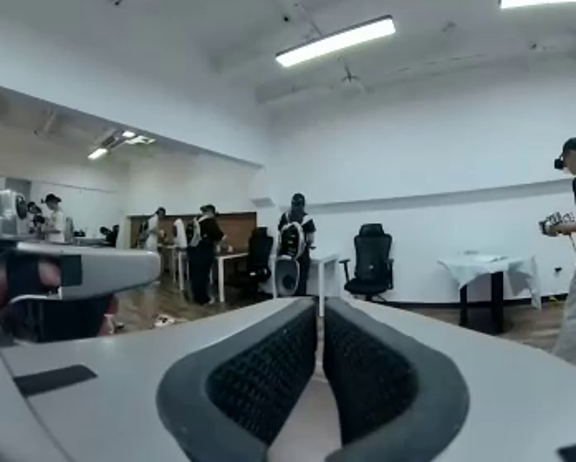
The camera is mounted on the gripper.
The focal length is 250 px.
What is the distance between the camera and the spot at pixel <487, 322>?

2.32 meters

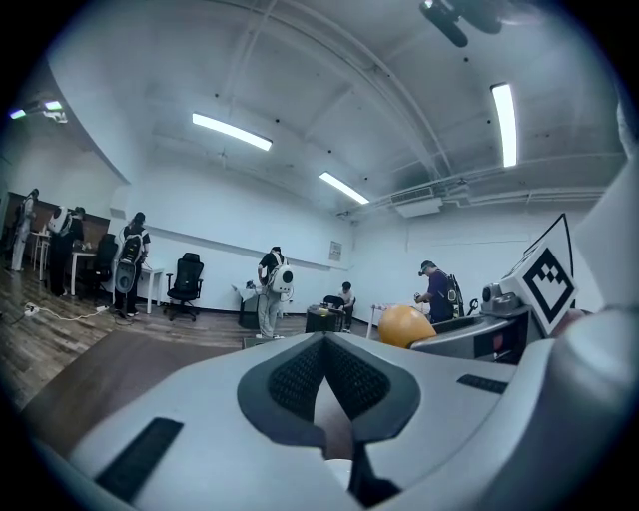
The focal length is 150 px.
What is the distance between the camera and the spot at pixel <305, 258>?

4.17 meters

